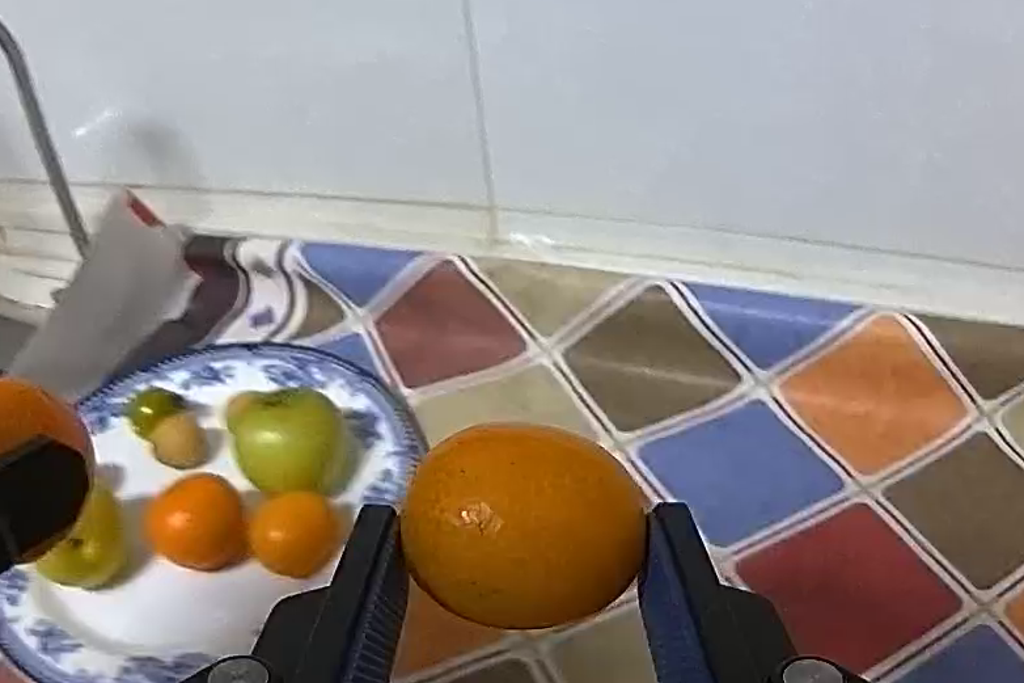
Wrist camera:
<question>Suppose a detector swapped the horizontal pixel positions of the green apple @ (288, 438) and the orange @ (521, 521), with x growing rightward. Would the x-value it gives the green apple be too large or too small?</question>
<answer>too large</answer>
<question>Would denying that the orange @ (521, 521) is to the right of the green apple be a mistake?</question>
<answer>yes</answer>
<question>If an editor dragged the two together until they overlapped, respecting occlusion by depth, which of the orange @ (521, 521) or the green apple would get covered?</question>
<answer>the green apple</answer>
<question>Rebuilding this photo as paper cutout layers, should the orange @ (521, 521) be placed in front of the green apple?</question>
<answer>yes</answer>
